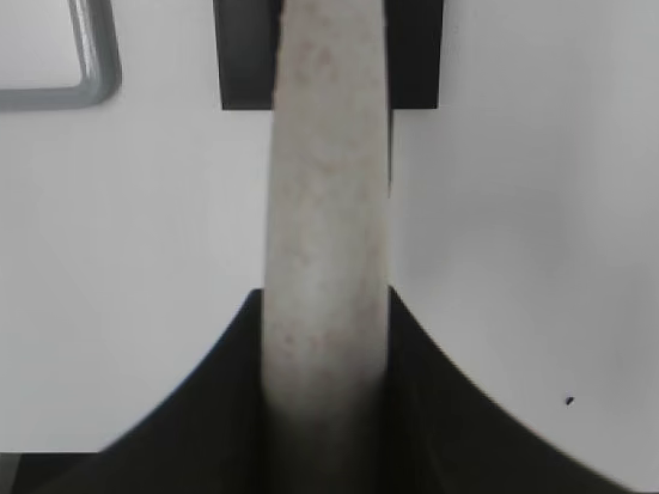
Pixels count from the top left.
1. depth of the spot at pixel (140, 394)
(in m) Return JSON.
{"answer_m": 0.272}
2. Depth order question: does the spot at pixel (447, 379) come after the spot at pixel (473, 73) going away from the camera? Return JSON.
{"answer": false}
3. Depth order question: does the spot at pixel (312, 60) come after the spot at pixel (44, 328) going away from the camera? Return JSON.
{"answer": false}
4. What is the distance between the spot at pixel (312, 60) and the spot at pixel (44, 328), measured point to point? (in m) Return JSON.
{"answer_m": 0.227}
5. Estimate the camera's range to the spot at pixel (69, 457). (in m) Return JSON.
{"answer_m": 0.287}
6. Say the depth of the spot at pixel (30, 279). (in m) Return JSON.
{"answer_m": 0.248}
